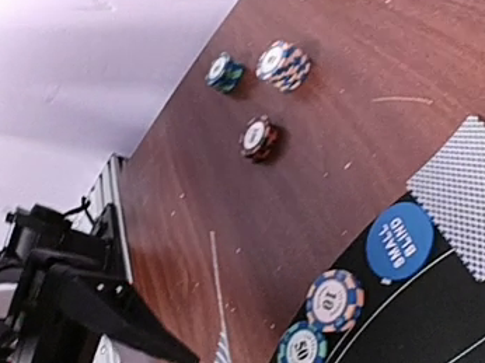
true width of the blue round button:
0.048 m
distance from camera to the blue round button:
0.276 m
